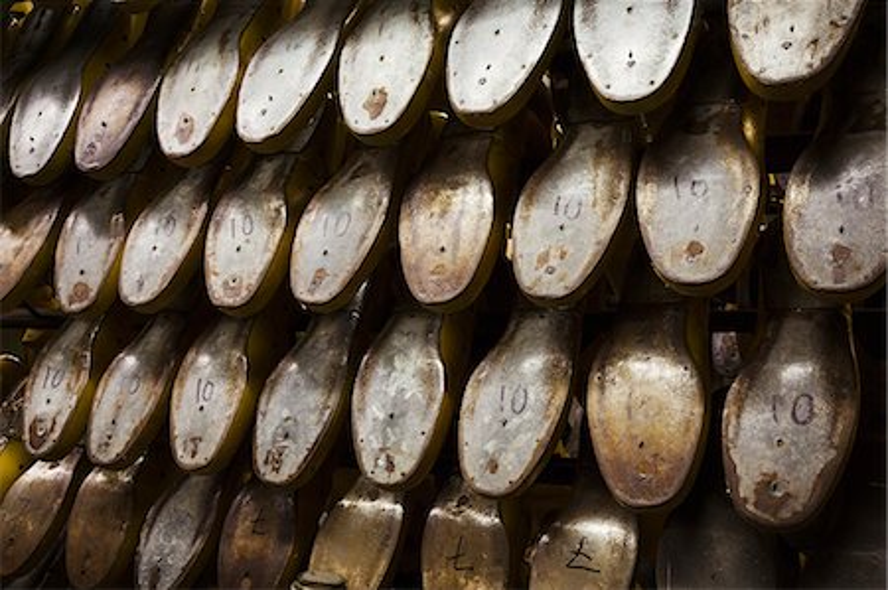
the metal shoe form at pixel [792, 411] est. width (cm)	9
camera range to the metal shoe form at pixel [792, 411] (cm)	120
